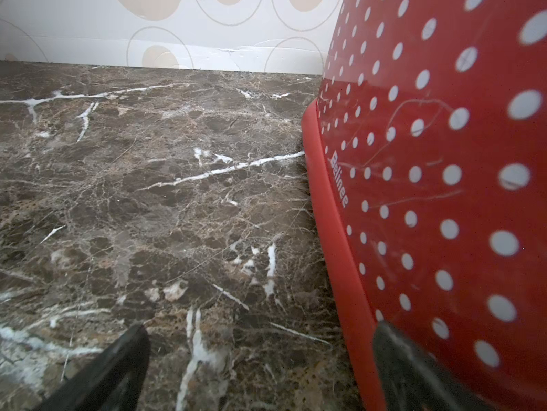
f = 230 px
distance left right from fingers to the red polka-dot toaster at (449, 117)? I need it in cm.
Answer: It's 6.4 centimeters to the right.
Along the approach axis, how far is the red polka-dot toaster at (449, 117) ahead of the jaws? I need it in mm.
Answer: 21 millimeters more.
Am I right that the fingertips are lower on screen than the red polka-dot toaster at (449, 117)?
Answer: Yes.
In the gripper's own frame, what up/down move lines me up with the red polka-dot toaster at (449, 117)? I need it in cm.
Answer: Go 7.7 centimeters up.
